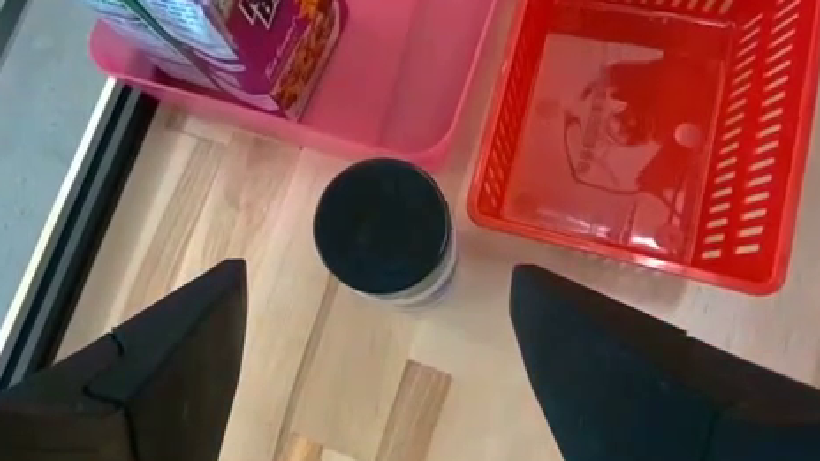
For someone facing the lens head-on, which arm, right or left, would have to reach across their body to touch the red basket @ column 651, row 128?
Answer:
Right
After turning this image 90 degrees to the left, is the red basket @ column 651, row 128 in the bottom or top half?
Answer:
Top
